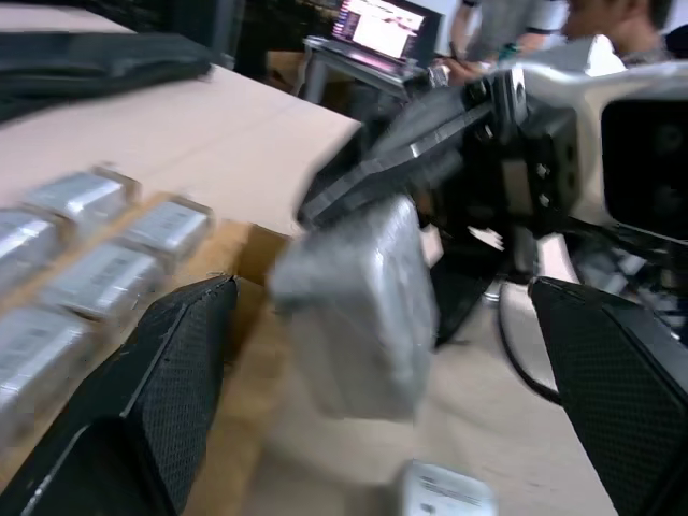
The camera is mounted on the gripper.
For pixel <352, 171> and pixel <439, 452>, whose distance to the camera is larger?
Answer: Pixel <439, 452>, by depth.
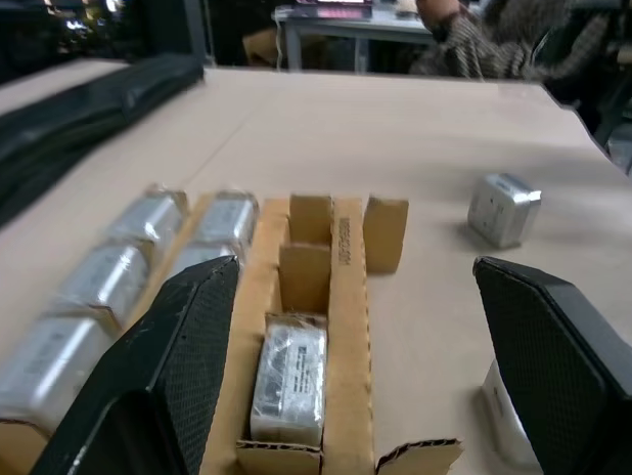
For pixel <90, 119> and pixel <538, 446>, whose distance to the camera is larger?
Answer: Pixel <90, 119>, by depth.
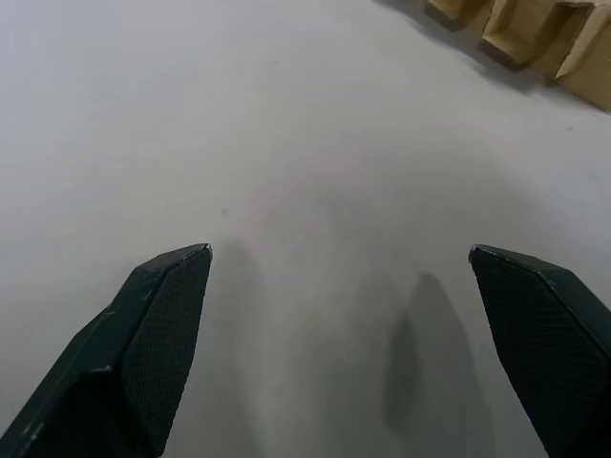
For pixel <6, 377> and pixel <305, 158>, whose distance to the camera is larger?
Answer: Pixel <305, 158>, by depth.
